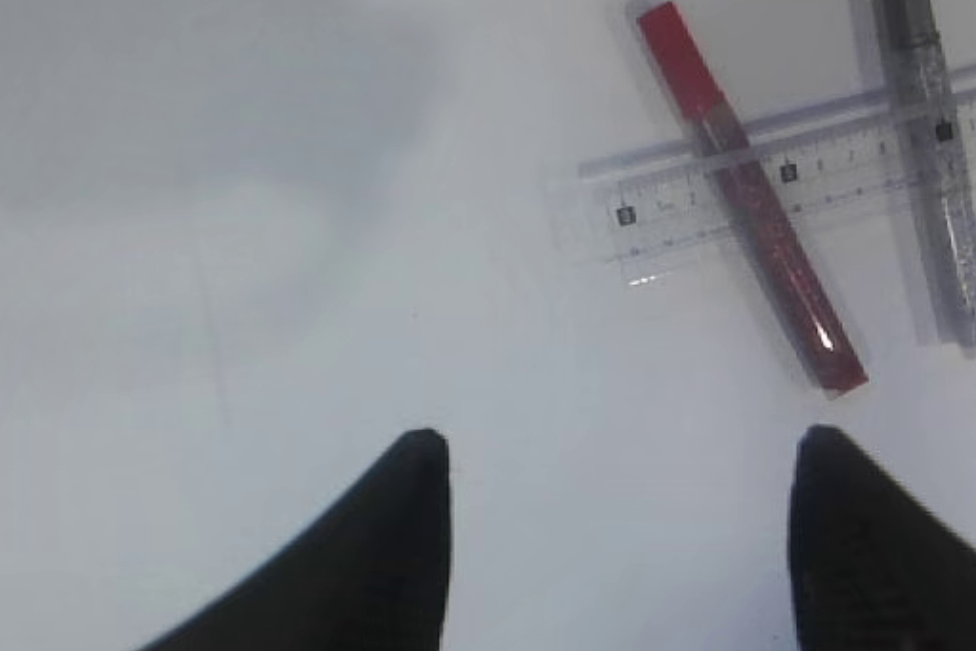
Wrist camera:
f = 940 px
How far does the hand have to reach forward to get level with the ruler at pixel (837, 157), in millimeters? About 174 millimeters.
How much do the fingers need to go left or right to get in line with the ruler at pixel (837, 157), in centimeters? 6.6 centimeters to the right.
